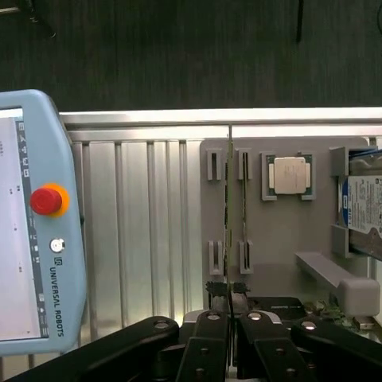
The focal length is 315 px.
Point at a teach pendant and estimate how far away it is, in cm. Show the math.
Position in the image: (8, 224)
Edge pixels: (22, 90), (22, 354)
Size in the image = 354 - 90 = 264 px
Actual size ≈ 29.6 cm
Depth = focal length * actual size / size in the image = 315 * 29.6 / 264 = 35.3 cm
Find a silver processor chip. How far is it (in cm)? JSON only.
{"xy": [288, 174], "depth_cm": 37.0}
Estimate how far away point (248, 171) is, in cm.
35.9
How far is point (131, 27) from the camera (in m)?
1.210
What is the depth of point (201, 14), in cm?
122.0
